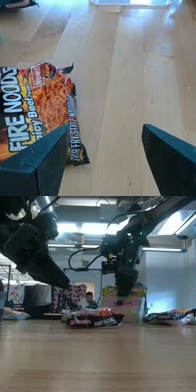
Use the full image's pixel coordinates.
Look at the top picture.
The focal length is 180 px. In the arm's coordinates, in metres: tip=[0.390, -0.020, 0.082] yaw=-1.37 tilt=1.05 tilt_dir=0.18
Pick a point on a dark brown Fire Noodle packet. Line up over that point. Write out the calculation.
Dark brown Fire Noodle packet: at (22, 125)
Going straight down, the gripper lands at: (96, 174)
Gap right in the image ≈ -0.072 m
Gap up in the image ≈ 0.033 m
Image right, in the arm's axes = (cos(yaw), sin(yaw)) = (cos(-1.37), sin(-1.37)) = (0.199, -0.980)
Image up, in the arm's axes = (-sin(yaw), cos(yaw)) = (0.980, 0.199)
Move = gap right * image right + gap up * image up = -0.072 * (0.199, -0.980) + 0.033 * (0.980, 0.199) = (0.018, 0.077) m
Goal = tip + move = (0.390, -0.020) + (0.018, 0.077) = (0.408, 0.057) m
Length of the move = sqrt(0.018^2 + 0.077^2) = 0.079 m
Lined up before the move (within 0.02 m)? 0.079 >= 0.02, so no
